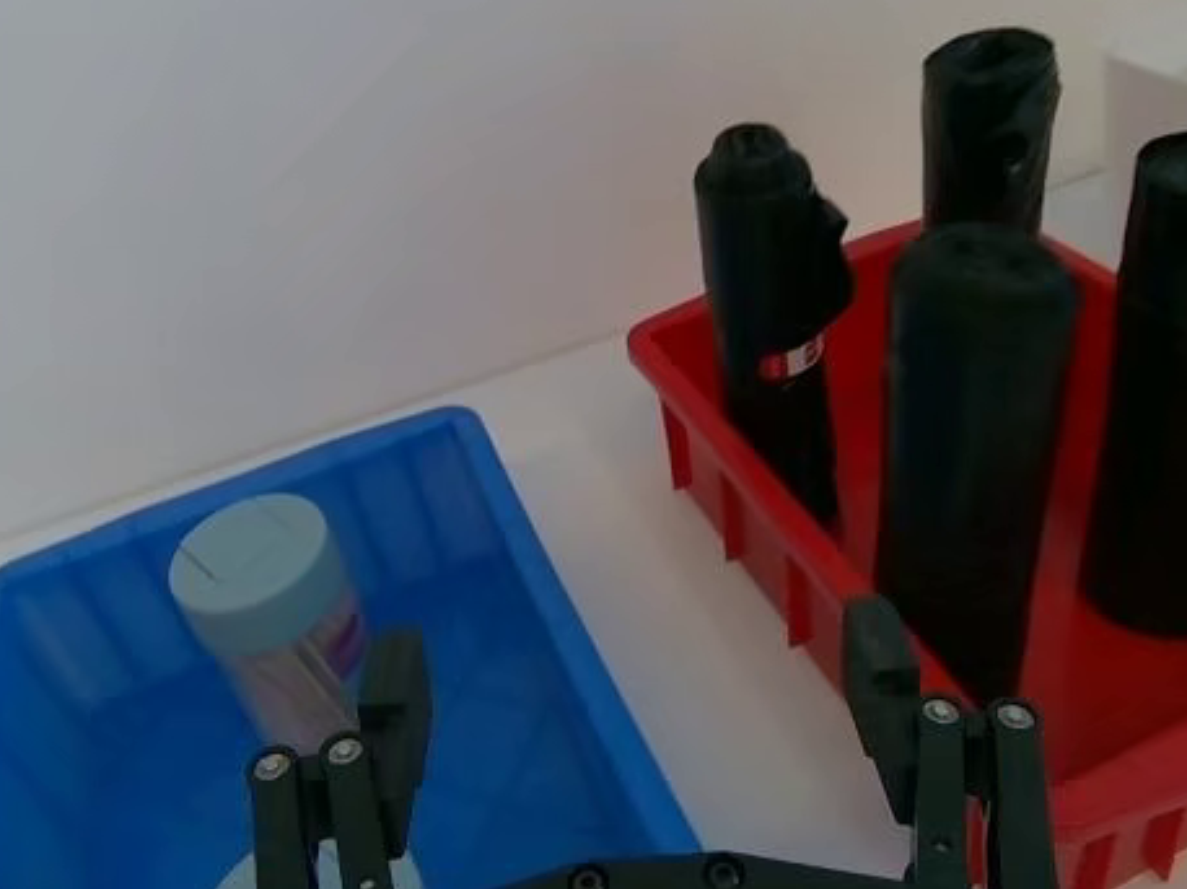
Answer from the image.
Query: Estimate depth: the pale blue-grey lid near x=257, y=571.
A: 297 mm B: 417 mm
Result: A: 297 mm
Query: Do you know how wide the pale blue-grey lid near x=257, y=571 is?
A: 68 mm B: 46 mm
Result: B: 46 mm
